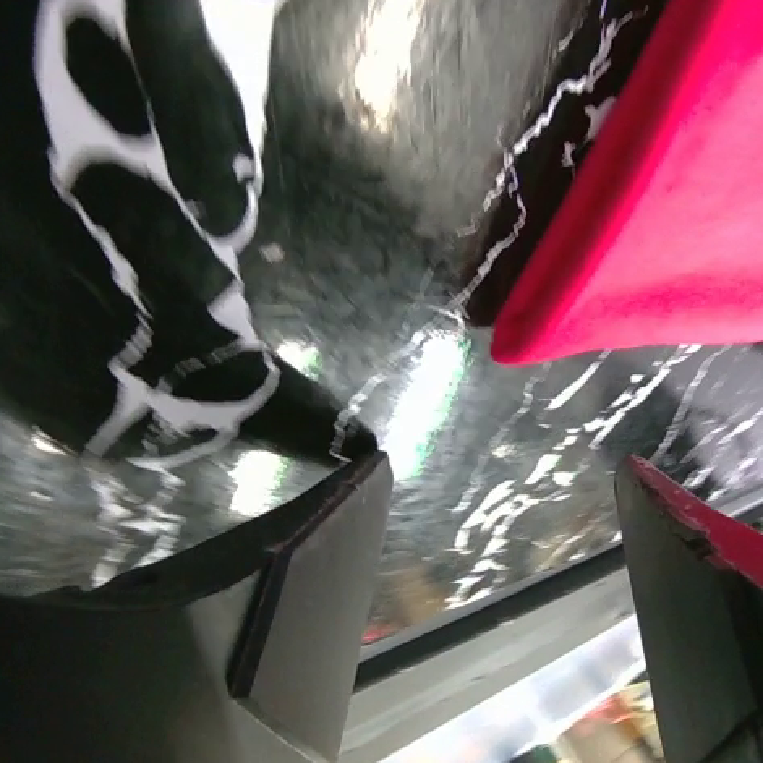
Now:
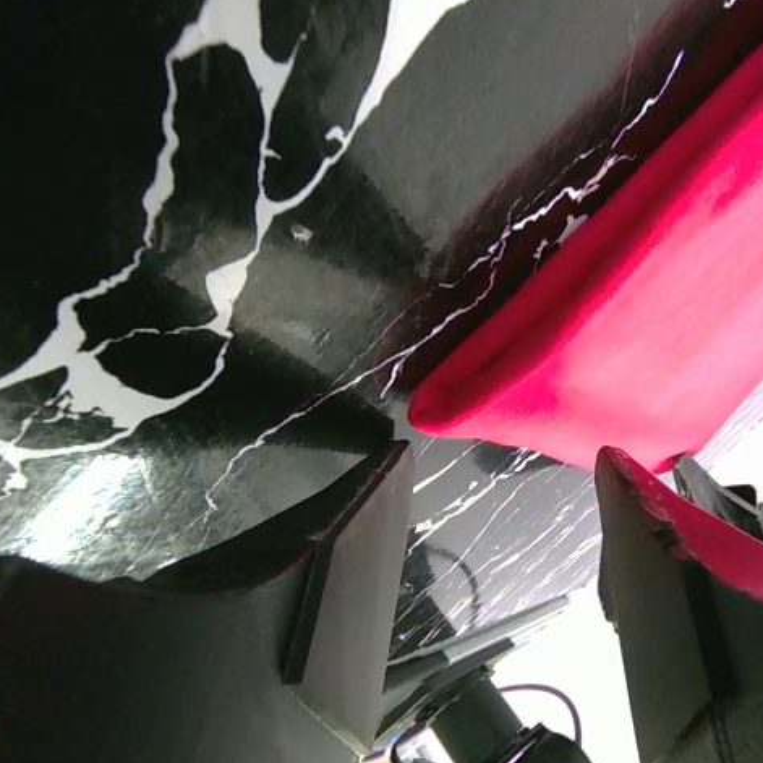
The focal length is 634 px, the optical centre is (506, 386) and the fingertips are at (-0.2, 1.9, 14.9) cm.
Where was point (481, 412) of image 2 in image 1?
[554, 336]
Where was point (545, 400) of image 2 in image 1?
[639, 302]
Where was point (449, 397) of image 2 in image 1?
[521, 328]
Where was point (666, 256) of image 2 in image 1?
[706, 123]
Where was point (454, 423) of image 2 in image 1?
[529, 353]
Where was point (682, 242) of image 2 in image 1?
[722, 98]
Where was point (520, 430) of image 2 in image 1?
[626, 334]
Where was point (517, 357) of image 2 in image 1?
[567, 280]
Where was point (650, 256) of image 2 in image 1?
[677, 137]
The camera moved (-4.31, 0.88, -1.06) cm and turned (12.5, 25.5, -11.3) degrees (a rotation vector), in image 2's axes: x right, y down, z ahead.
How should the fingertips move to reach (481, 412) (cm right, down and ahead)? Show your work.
In image 1: (554, 336)
Lens distortion: small
Corrected for the turn = (554, 336) rotated by (-12.5, -25.5, 11.3) degrees = (256, 459)
Disparity in x = 256 − 481 = -225 px
Pixels from centre = 256 − 506 = -250 px
Depth = (focal length × move right − pixels from centre × move ahead) ÷ disparity = (634 × (-4.31) − (-250) × (-1.06)) ÷ (-225) = (-2732.54 − 265) ÷ (-225) = -2997.54 ÷ (-225) = 13.3 cm
Right of the camera = (x − centre x) × depth ÷ focal length = (481 − 506) × 13.3 ÷ 634 = -0.5 cm
Down from the camera = (y − centre y) × depth ÷ focal length = (412 − 386) × 13.3 ÷ 634 = 0.5 cm
Offset = (right, down, depth) − fingertips = (-0.5, 0.5, 13.3) − (-0.2, 1.9, 14.9) = (-0.3, -1.4, -1.6) cm
If I closed now, would that point be between the fingertips? no
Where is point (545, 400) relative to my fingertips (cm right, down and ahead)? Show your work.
In image 1: (639, 302)
Lens distortion: small
Corrected for the turn = (639, 302) rotated by (-12.5, -25.5, 11.3) degrees = (353, 442)
Disparity in x = 353 − 545 = -192 px
Pixels from centre = 353 − 506 = -153 px
Depth = (focal length × move right − pixels from centre × move ahead) ÷ disparity = (634 × (-4.31) − (-153) × (-1.06)) ÷ (-192) = (-2732.54 − 162.18) ÷ (-192) = -2894.72 ÷ (-192) = 15.1 cm
Right of the camera = (x − centre x) × depth ÷ focal length = (545 − 506) × 15.1 ÷ 634 = 0.9 cm
Down from the camera = (y − centre y) × depth ÷ focal length = (400 − 386) × 15.1 ÷ 634 = 0.3 cm
Offset = (right, down, depth) − fingertips = (0.9, 0.3, 15.1) − (-0.2, 1.9, 14.9) = (1.1, -1.6, 0.2) cm
If I closed now, would that point be between the fingertips? maybe
